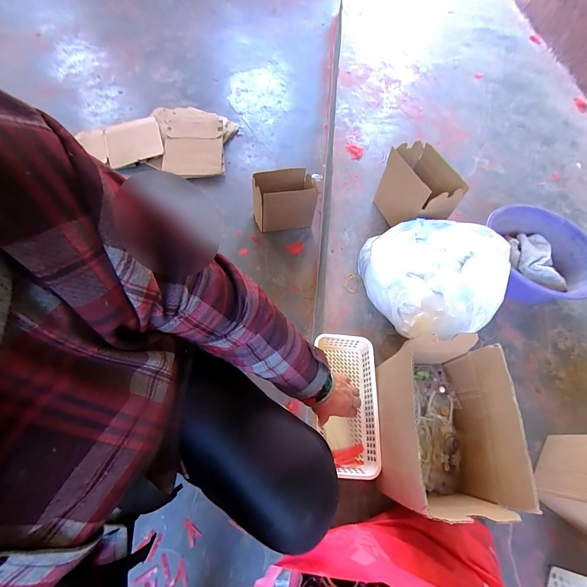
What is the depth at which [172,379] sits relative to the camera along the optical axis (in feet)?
0.870

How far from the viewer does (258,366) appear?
390 mm

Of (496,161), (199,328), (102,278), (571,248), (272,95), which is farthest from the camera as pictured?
(272,95)

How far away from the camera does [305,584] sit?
41.9 centimetres

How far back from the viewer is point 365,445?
1.817 feet

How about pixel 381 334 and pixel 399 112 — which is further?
pixel 399 112

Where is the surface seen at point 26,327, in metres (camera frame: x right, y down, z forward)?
(-0.148, 0.019, 0.152)

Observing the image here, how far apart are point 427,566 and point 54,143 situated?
61.2 cm

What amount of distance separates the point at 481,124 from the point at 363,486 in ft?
4.400

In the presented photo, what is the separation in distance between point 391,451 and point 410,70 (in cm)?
159.9

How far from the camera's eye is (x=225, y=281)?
1.007ft

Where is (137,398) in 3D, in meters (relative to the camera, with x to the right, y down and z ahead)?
(-0.125, 0.084, 0.220)

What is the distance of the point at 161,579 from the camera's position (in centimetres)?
57.9

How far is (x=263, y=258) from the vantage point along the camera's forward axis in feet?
3.219

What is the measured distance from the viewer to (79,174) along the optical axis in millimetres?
154

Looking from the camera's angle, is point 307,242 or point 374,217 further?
point 307,242

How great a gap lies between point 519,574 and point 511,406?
1.132ft

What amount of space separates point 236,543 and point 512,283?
896 mm

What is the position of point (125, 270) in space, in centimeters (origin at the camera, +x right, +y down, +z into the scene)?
(-10.6, -1.5, 17.3)

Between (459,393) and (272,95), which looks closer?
(459,393)

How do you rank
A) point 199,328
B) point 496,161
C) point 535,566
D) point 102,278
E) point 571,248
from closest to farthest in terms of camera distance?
point 102,278
point 199,328
point 535,566
point 571,248
point 496,161

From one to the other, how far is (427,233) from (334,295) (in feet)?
0.896

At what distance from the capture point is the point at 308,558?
12.96 inches
